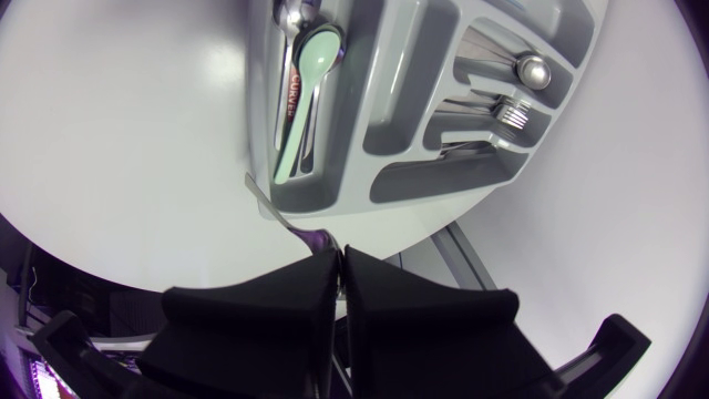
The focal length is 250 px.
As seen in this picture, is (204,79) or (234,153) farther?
(234,153)

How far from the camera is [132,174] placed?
155mm

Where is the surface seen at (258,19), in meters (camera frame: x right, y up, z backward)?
(-0.041, 0.081, -0.097)

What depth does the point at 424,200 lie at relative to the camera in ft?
0.862

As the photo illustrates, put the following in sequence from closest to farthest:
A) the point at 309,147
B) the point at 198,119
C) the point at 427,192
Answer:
the point at 198,119 < the point at 309,147 < the point at 427,192

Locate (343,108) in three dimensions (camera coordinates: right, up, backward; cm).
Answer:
(0.0, 5.6, -17.2)

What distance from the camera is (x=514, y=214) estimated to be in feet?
1.896

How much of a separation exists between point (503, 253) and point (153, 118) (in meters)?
0.816

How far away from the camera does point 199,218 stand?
22.5 centimetres

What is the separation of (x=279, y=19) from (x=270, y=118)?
7.6cm

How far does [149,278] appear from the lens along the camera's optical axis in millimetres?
264

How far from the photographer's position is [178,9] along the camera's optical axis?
0.306ft

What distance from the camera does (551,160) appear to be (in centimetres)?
44.8

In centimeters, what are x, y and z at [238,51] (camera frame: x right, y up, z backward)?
(-6.6, 8.4, -13.1)

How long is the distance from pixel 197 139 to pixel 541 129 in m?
0.388

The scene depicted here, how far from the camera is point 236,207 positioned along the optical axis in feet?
0.769

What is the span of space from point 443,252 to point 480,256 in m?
0.307

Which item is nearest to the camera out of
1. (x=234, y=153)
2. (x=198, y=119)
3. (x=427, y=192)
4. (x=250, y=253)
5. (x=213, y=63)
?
(x=213, y=63)

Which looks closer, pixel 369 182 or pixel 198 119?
pixel 198 119

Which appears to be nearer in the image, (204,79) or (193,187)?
(204,79)

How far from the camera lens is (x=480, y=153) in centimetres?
32.1

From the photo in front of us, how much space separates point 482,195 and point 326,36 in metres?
0.470

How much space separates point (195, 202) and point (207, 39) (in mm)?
149
